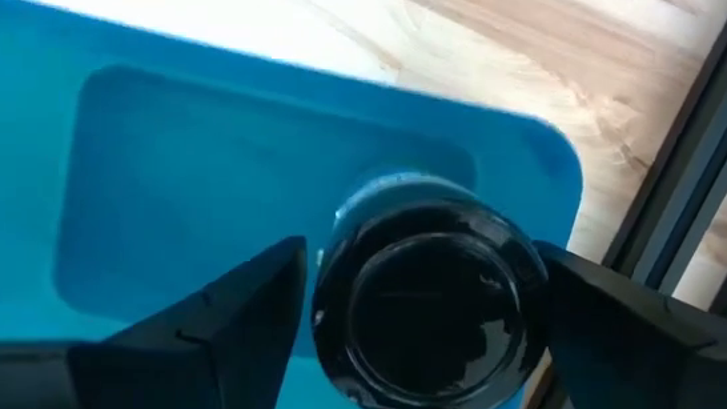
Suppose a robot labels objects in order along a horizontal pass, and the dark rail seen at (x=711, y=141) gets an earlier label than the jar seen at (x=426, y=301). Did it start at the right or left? right
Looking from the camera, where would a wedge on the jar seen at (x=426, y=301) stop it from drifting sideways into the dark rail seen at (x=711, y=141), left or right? right
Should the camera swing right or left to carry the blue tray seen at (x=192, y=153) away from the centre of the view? right
